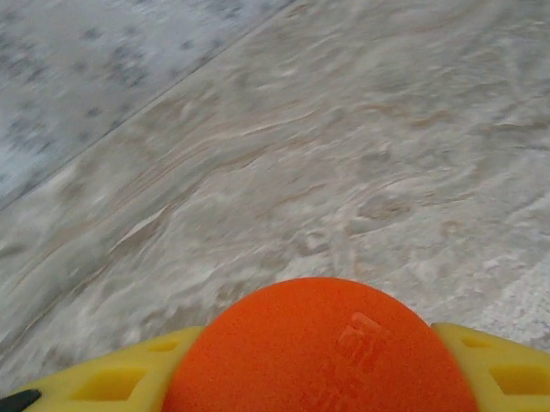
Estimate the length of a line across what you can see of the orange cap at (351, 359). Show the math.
Physical span ≈ 4.8 cm
Endpoints: (183, 359), (453, 359)
Span in the image = 453 - 183 = 270 px
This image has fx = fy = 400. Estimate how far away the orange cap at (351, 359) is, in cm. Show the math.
Distance = focal length * physical span / span in the image = 400 * 4.8 / 270 = 7.1 cm
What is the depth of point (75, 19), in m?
0.32
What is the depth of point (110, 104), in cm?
40.3
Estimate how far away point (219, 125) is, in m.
0.37
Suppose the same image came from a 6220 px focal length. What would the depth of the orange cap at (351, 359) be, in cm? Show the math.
Distance = focal length * physical span / span in the image = 6220 * 4.8 / 270 = 110.6 cm
